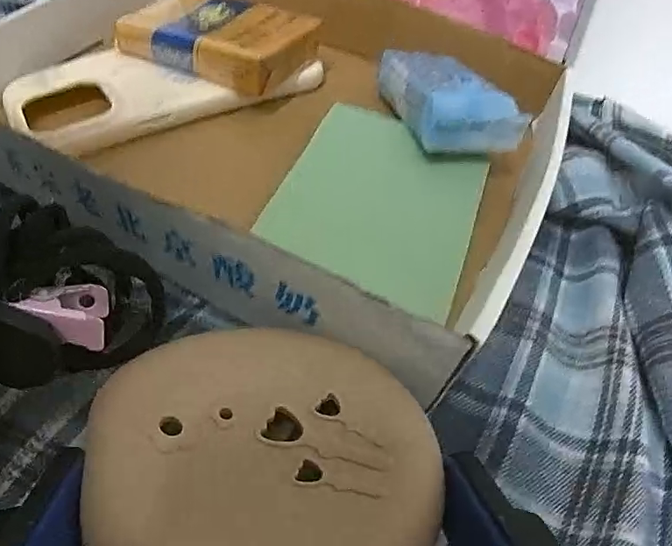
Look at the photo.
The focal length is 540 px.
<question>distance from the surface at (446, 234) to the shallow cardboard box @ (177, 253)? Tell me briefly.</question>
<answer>Around 3.6 inches, point to point.</answer>
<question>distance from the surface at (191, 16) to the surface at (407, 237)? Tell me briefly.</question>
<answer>Around 5.8 inches, point to point.</answer>
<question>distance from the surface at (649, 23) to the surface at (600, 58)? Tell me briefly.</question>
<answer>Around 1.7 inches, point to point.</answer>
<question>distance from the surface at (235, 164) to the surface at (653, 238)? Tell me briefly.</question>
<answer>Around 6.4 inches, point to point.</answer>
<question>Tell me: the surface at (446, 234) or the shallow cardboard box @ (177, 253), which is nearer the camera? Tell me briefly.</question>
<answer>The shallow cardboard box @ (177, 253) is closer.</answer>
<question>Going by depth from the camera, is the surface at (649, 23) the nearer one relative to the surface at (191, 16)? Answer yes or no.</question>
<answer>no</answer>
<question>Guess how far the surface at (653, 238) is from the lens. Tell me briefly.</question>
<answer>Looks like 7.1 inches.</answer>
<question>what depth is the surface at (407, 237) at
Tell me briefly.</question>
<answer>Depth: 7.1 inches.</answer>
